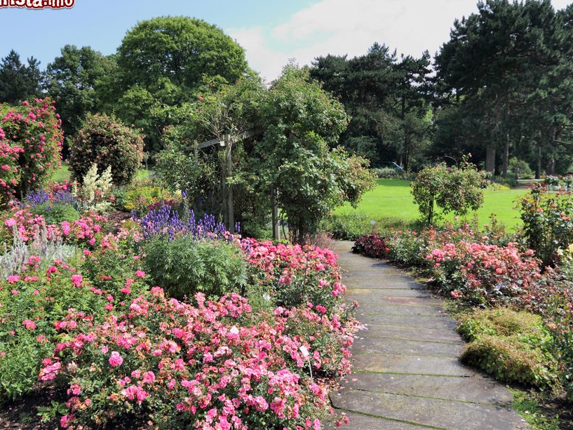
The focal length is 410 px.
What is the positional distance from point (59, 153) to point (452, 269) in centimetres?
992

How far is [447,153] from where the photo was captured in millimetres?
36963

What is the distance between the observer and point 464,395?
3.59 m

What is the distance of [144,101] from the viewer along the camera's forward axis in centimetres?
2944

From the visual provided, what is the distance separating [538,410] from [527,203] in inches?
216

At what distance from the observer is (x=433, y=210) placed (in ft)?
42.0

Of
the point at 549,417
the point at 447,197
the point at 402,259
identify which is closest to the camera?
the point at 549,417

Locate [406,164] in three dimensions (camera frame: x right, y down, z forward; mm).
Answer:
(11750, -4964, 40185)

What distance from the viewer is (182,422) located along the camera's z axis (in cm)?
282

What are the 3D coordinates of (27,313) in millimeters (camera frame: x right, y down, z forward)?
(-2253, 860, 3542)

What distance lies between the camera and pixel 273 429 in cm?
273

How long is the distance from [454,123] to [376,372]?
35197mm

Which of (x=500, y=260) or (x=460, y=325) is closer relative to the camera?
(x=460, y=325)

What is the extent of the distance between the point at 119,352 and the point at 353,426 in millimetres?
1847

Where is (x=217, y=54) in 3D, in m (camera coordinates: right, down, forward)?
(-5.53, -12.80, 32.32)

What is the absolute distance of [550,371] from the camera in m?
3.80

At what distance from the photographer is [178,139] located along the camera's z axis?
28.1 feet

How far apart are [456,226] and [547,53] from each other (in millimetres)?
27089

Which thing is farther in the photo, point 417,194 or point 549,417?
point 417,194

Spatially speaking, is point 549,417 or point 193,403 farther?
point 549,417

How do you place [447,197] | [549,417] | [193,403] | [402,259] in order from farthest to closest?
[447,197] → [402,259] → [549,417] → [193,403]

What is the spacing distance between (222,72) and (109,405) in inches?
1329

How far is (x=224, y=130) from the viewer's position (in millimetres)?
8087
